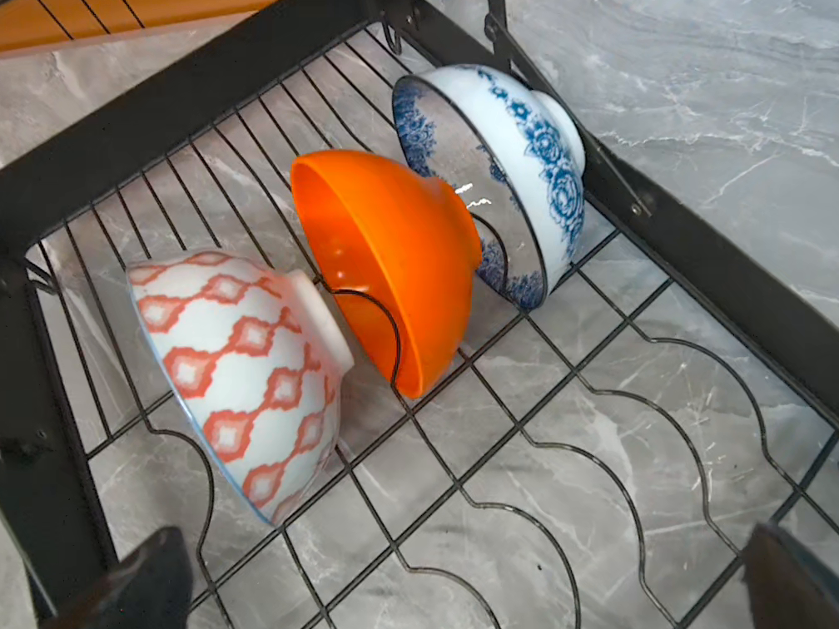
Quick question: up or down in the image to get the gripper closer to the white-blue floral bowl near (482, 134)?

up

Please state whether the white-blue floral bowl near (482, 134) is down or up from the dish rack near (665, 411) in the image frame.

up

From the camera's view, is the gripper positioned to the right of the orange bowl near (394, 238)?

yes

